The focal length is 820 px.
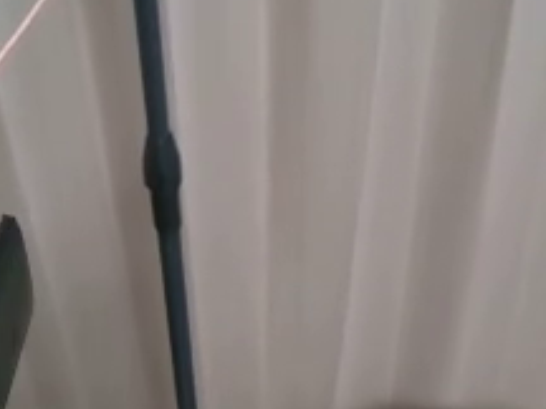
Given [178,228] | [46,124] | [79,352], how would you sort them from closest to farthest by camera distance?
1. [178,228]
2. [46,124]
3. [79,352]

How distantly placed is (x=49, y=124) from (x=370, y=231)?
0.437 metres

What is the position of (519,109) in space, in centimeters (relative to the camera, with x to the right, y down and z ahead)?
(30.2, -11.5, 103.2)

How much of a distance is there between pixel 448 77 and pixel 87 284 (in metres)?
0.556

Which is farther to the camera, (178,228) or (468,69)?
(468,69)

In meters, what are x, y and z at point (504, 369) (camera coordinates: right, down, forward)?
(0.371, 0.266, 1.309)

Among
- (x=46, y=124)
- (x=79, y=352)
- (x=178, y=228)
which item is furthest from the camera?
(x=79, y=352)

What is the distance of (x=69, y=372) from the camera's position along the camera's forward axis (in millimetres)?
1206

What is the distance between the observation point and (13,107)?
968mm

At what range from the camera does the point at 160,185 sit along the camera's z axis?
0.742 metres

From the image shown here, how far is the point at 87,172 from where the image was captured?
1.069 m

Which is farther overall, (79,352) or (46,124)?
(79,352)

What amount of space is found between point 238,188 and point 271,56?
0.183m

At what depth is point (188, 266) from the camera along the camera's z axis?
1098 millimetres

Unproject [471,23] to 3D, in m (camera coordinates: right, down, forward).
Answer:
(0.226, -0.204, 0.970)

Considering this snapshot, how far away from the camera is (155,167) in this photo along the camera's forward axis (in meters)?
0.732

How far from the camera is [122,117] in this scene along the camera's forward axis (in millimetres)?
1022

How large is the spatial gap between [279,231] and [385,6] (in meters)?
0.352

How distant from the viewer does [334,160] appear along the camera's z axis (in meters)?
1.063

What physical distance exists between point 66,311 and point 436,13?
625mm

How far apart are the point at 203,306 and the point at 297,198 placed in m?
0.203

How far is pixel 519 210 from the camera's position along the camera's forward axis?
1.126m
